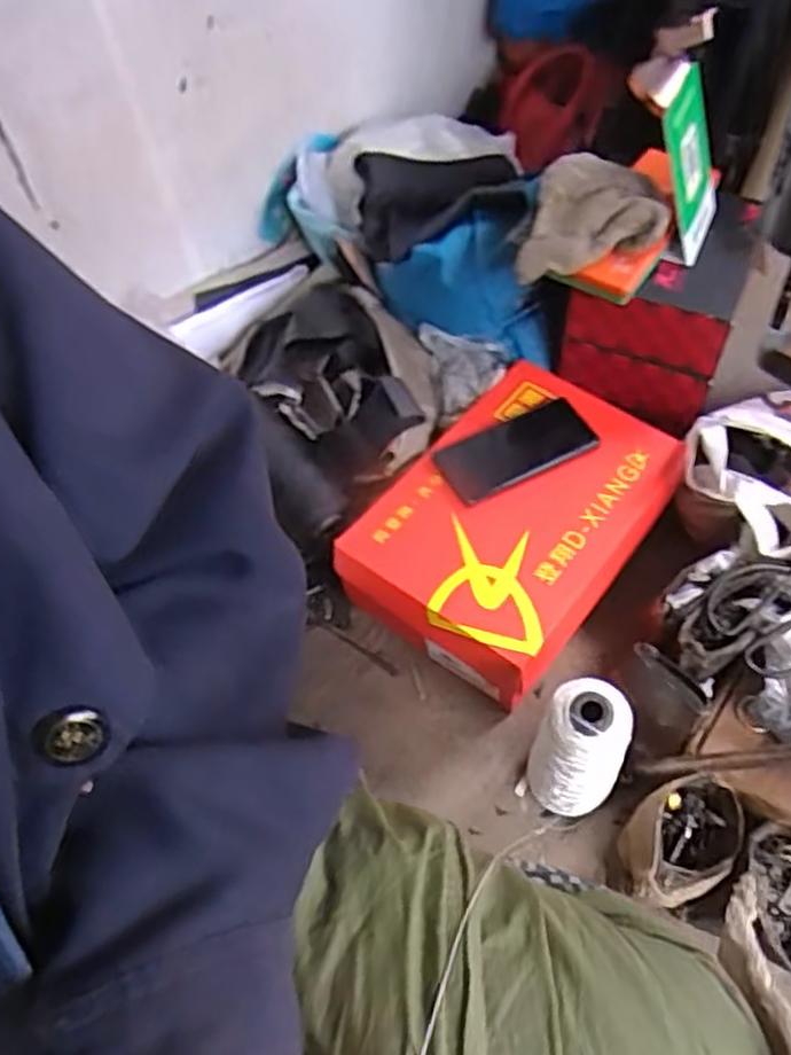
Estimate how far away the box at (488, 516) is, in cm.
81.8
